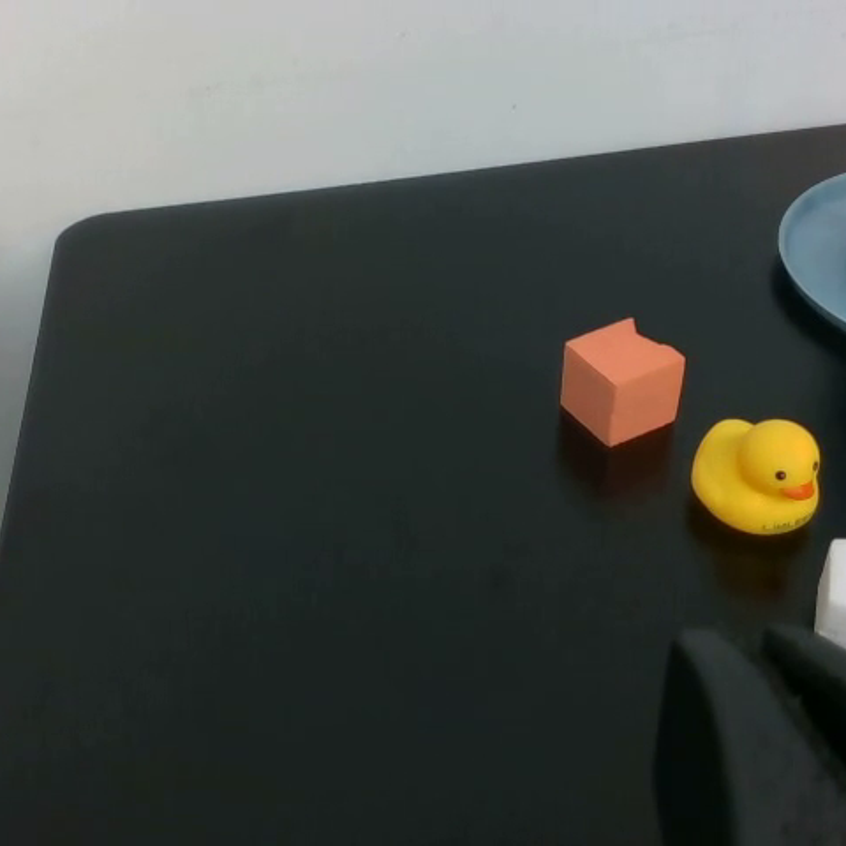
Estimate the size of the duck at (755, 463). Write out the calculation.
True size ≈ 4.4 cm
Endpoints: (755, 423), (755, 533)
Apparent size = 533 − 423 = 110 px
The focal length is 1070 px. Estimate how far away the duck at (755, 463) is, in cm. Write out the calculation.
Depth = focal length × true size / apparent size = 1070 × 4.4 / 110 = 42.8 cm
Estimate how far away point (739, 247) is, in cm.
59.3
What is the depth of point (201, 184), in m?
0.690
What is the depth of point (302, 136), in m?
0.676
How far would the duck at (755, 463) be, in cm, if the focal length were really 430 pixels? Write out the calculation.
Depth = focal length × true size / apparent size = 430 × 4.4 / 110 = 17.2 cm
